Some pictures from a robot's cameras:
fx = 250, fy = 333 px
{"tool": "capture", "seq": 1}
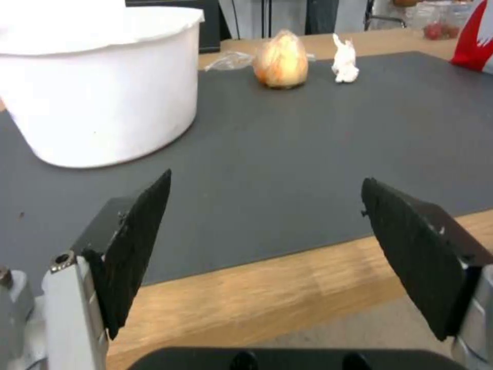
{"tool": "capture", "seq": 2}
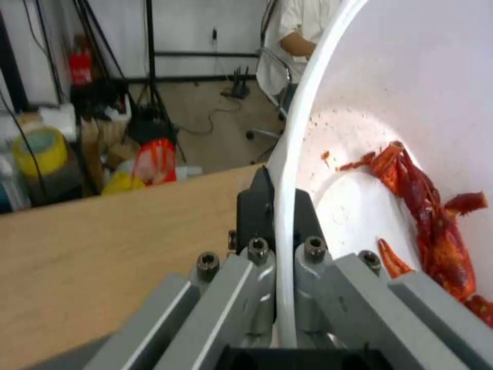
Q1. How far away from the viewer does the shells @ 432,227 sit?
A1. 187 millimetres

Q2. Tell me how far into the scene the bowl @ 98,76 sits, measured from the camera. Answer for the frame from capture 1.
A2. 199 millimetres

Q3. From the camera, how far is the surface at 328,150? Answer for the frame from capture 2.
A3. 193 millimetres

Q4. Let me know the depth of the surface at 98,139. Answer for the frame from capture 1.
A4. 225 millimetres

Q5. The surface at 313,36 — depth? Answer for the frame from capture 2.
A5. 1780 millimetres

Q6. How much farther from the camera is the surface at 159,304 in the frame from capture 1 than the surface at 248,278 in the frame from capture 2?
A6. 59 millimetres

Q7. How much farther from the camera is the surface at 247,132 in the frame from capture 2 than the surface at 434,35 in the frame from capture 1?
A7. 1745 millimetres

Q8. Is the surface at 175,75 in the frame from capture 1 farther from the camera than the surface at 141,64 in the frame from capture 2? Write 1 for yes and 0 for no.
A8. 0

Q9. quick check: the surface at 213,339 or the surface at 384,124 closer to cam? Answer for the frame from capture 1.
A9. the surface at 213,339

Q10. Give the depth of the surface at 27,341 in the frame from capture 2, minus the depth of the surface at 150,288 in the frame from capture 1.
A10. 215 millimetres

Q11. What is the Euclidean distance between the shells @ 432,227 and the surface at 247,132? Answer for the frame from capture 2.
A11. 2275 millimetres

